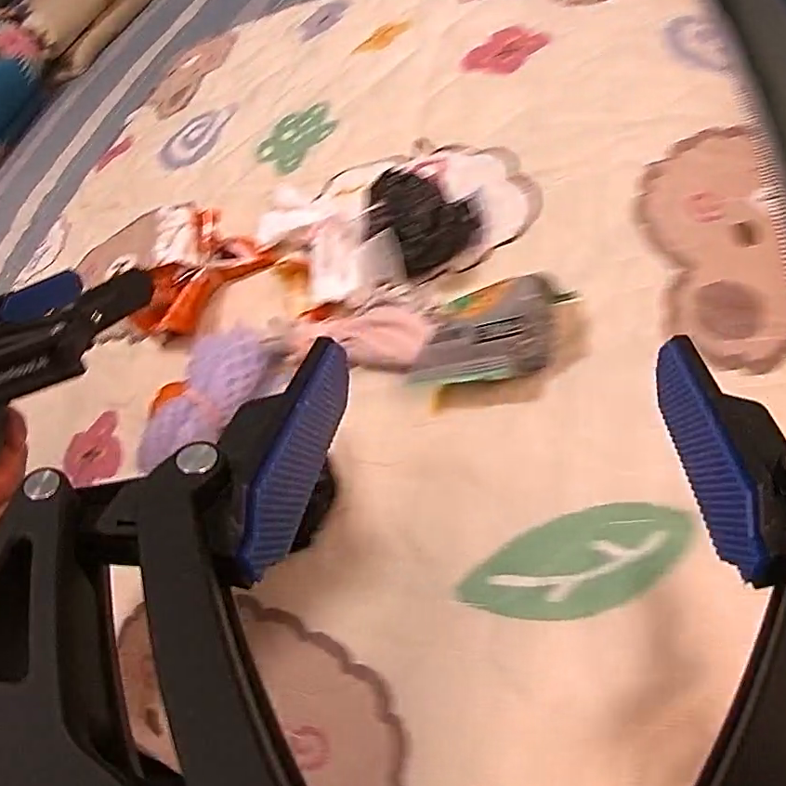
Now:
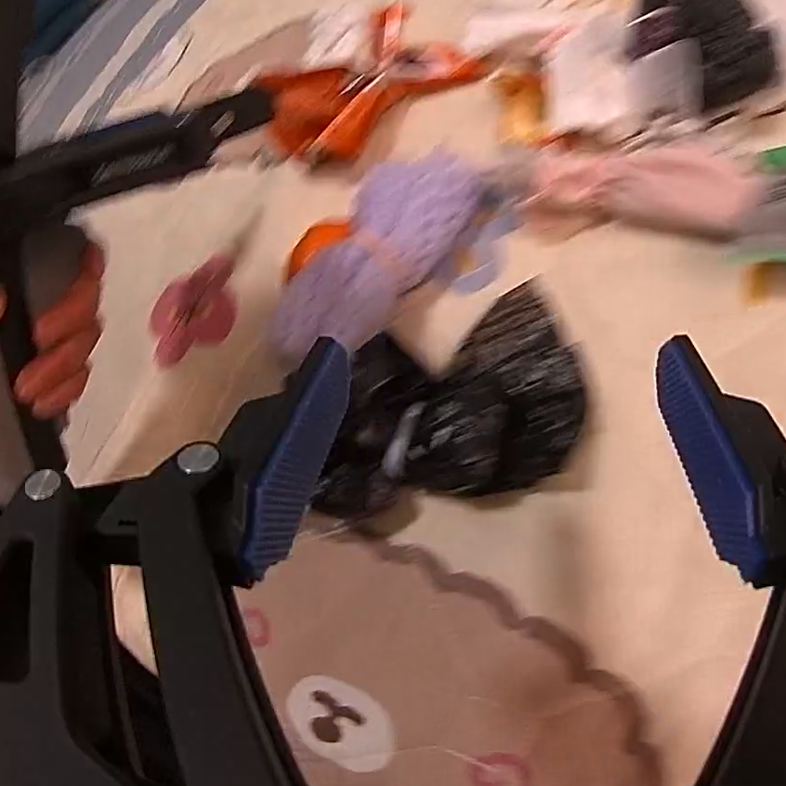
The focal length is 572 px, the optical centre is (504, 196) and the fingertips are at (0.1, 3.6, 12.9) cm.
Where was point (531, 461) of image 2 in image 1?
[300, 529]
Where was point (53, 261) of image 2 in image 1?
out of view
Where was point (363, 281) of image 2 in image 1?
[191, 424]
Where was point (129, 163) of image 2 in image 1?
[18, 371]
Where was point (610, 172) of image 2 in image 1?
[343, 333]
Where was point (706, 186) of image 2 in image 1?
[403, 335]
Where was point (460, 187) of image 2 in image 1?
[252, 353]
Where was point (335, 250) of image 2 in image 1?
[173, 403]
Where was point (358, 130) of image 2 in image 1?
[189, 312]
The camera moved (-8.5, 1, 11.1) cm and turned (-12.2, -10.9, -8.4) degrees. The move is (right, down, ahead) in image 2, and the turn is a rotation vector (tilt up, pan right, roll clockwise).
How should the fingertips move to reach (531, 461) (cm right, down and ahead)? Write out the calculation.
Same point in image 1: (300, 529)
Lens distortion: too large to triangulate
Estimated depth: about 18.2 cm
Right of the camera: about 0.9 cm
Down from the camera: about 9.1 cm
Offset = (right, down, depth) - fingertips = (0.9, 9.1, 18.2) - (0.1, 3.6, 12.9) = (0.8, 5.5, 5.3) cm
Between the fingers? no
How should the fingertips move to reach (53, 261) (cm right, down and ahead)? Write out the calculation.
Same point in image 1: out of view, so can't triangulate
Estimated depth: about 17.5 cm
Right of the camera: about -18.1 cm
Down from the camera: about 2.6 cm
Offset = (right, down, depth) - fingertips = (-18.1, 2.6, 17.5) - (0.1, 3.6, 12.9) = (-18.2, -1.0, 4.6) cm
Between the fingers? no
